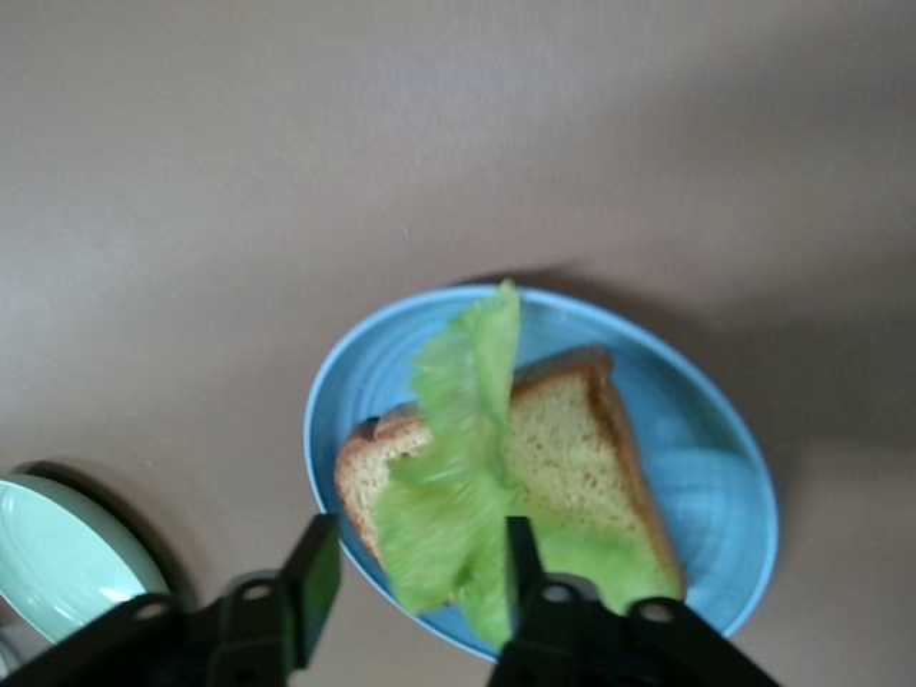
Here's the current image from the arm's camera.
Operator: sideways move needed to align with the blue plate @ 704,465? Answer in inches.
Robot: 4.0 inches to the right
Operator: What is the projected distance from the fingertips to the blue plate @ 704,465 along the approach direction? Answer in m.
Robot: 0.039 metres
